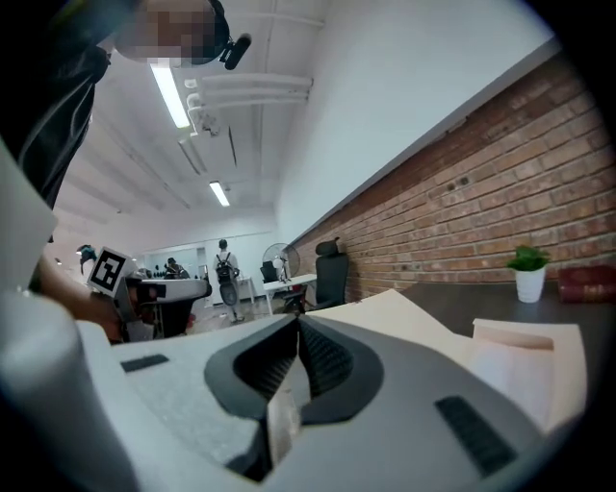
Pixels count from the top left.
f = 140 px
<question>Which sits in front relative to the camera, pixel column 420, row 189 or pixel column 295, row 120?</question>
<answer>Pixel column 420, row 189</answer>
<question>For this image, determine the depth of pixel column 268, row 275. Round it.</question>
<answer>14 ft</answer>
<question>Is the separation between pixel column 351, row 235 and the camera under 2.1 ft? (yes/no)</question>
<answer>No</answer>
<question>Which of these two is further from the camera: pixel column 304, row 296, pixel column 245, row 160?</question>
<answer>Pixel column 245, row 160</answer>
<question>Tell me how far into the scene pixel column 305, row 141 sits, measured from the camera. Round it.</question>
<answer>5 ft</answer>
